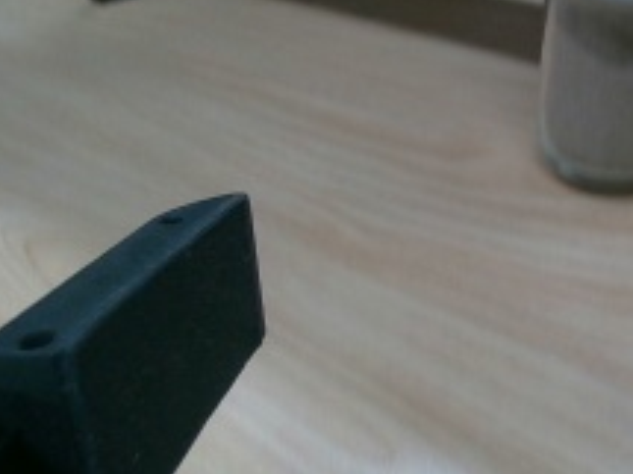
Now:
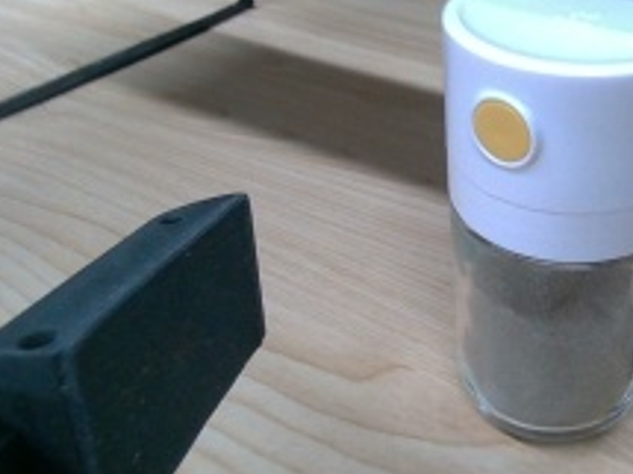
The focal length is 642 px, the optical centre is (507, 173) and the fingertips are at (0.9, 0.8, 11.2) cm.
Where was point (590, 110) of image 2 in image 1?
out of view
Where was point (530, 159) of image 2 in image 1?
out of view
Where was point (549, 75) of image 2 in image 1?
out of view
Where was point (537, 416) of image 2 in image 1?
[605, 157]
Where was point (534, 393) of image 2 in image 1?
[604, 132]
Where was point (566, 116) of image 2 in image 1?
out of view
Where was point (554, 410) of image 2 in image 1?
[620, 150]
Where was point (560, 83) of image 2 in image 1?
out of view
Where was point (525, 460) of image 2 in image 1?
[592, 206]
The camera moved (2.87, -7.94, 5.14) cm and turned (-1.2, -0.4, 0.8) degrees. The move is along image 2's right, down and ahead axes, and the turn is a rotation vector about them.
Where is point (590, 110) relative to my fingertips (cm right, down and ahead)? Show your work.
In image 1: out of view, so can't triangulate
Estimated depth ~ 12.4 cm
Right of the camera = (x - centre x) * depth / focal length = (590 - 507) * 12.4 / 642 = 1.6 cm
Down from the camera = (y - centre y) * depth / focal length = (110 - 173) * 12.4 / 642 = -1.2 cm
Offset = (right, down, depth) - fingertips = (1.6, -1.2, 12.4) - (0.9, 0.8, 11.2) = (0.7, -2.0, 1.2) cm
Between the fingers? no
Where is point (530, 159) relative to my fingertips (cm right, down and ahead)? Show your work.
In image 1: out of view, so can't triangulate
Estimated depth ~ 13.1 cm
Right of the camera = (x - centre x) * depth / focal length = (530 - 507) * 13.1 / 642 = 0.5 cm
Down from the camera = (y - centre y) * depth / focal length = (159 - 173) * 13.1 / 642 = -0.3 cm
Offset = (right, down, depth) - fingertips = (0.5, -0.3, 13.1) - (0.9, 0.8, 11.2) = (-0.4, -1.1, 1.9) cm
Between the fingers? no
